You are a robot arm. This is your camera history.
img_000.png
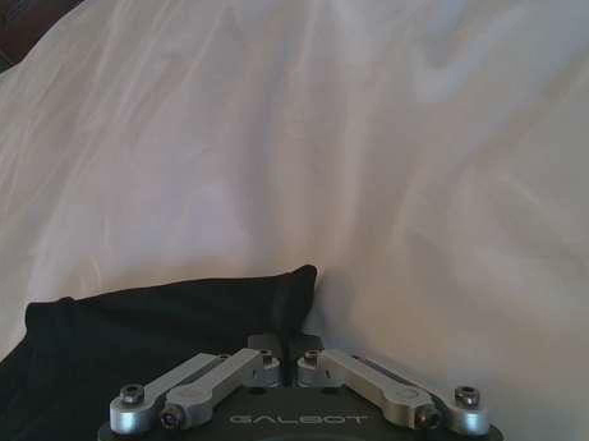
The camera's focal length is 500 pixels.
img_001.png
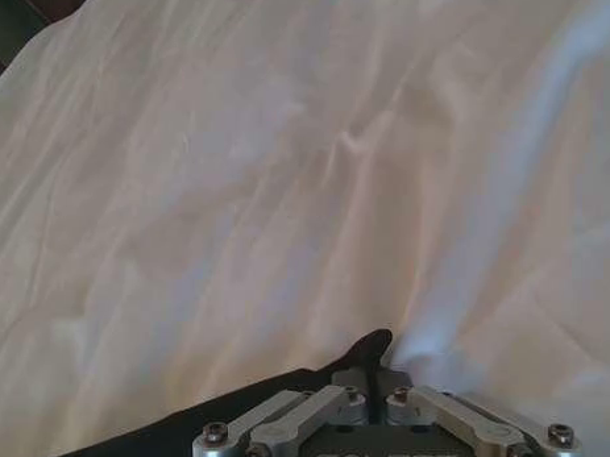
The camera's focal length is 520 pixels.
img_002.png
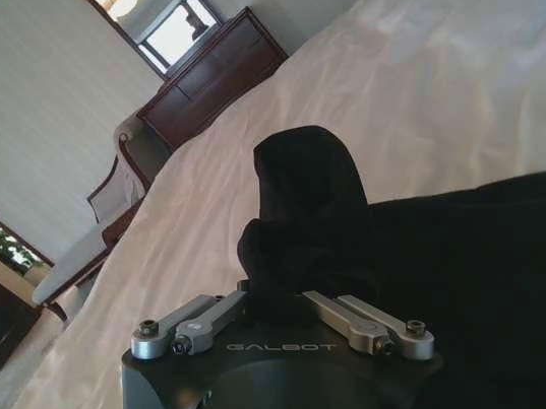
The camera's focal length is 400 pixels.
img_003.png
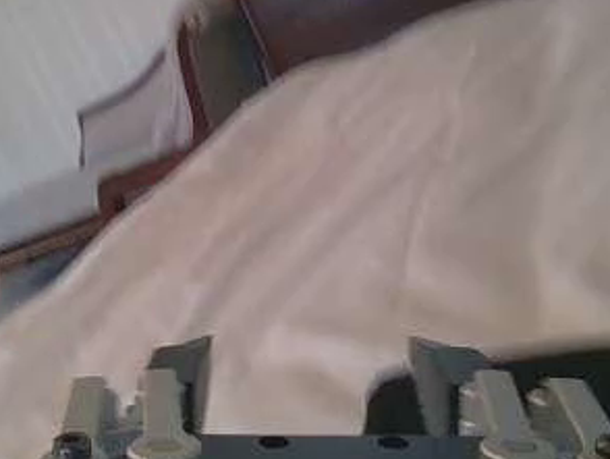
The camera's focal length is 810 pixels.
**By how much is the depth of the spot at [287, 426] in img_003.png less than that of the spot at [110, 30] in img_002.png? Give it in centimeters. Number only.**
273.4

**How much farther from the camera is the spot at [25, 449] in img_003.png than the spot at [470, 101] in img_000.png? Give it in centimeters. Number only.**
32.3

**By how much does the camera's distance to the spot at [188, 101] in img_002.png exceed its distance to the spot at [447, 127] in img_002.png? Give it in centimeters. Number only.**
254.8

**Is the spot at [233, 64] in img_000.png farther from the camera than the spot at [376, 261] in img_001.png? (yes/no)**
yes

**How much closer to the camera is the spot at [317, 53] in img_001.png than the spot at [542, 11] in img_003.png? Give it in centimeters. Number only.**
72.5

